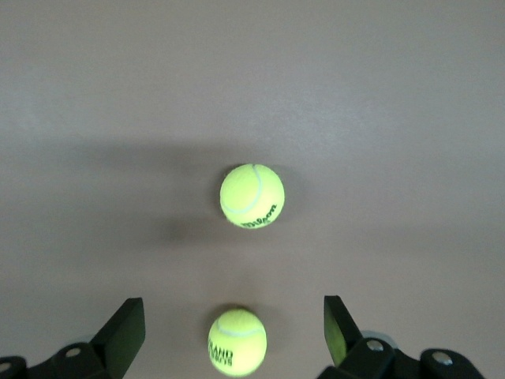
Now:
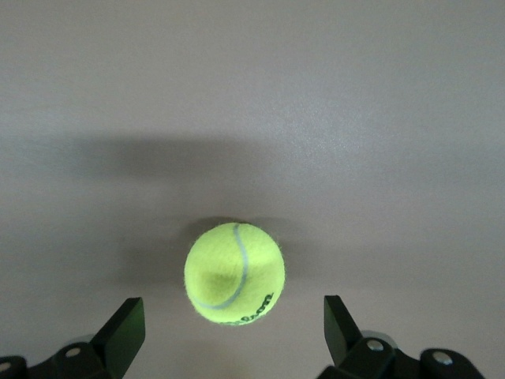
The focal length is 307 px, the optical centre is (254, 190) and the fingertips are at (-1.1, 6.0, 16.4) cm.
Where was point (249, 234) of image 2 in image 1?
[262, 169]
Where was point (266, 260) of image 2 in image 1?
[272, 184]
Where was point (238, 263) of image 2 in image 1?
[255, 182]
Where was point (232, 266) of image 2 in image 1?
[252, 184]
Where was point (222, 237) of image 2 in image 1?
[245, 170]
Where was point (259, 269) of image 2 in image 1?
[268, 188]
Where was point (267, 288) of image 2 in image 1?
[273, 200]
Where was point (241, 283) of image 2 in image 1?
[256, 196]
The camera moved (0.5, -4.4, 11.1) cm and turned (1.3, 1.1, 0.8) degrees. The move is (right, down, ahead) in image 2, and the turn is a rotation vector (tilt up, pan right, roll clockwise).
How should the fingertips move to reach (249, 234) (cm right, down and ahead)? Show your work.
In image 1: (262, 169)
Lens distortion: small
Without the rotation = (262, 169) rotated by (-1.3, -1.1, -0.8) degrees = (256, 176)
Shift in y = 176 − 234 = -58 px
Pixels from centre = 176 − 190 = -14 px
Depth = (focal length × move down − pixels from centre × move ahead) ÷ shift = (307 × (-4.4) − (-14) × 11.1) ÷ (-58) = (-1350.8 − (-155.4)) ÷ (-58) = -1195.4 ÷ (-58) = 20.6 cm
Right of the camera = (x − centre x) × depth ÷ focal length = (249 − 254) × 20.6 ÷ 307 = -0.3 cm
Down from the camera = (y − centre y) × depth ÷ focal length = (234 − 190) × 20.6 ÷ 307 = 3.0 cm
Offset = (right, down, depth) − fingertips = (-0.3, 3.0, 20.6) − (-1.1, 6.0, 16.4) = (0.8, -3.0, 4.2) cm
Between the fingers? no
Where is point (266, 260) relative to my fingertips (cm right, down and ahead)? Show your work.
In image 1: (272, 184)
Lens distortion: small
Without the rotation = (272, 184) rotated by (-1.3, -1.1, -0.8) degrees = (266, 191)
Shift in y = 191 − 260 = -69 px
Pixels from centre = 191 − 190 = 1 px
Depth = (focal length × move down − pixels from centre × move ahead) ÷ shift = (307 × (-4.4) − 1 × 11.1) ÷ (-69) = (-1350.8 − 11.1) ÷ (-69) = -1361.9 ÷ (-69) = 19.7 cm
Right of the camera = (x − centre x) × depth ÷ focal length = (266 − 254) × 19.7 ÷ 307 = 0.8 cm
Down from the camera = (y − centre y) × depth ÷ focal length = (260 − 190) × 19.7 ÷ 307 = 4.5 cm
Offset = (right, down, depth) − fingertips = (0.8, 4.5, 19.7) − (-1.1, 6.0, 16.4) = (1.9, -1.5, 3.3) cm
Between the fingers? no
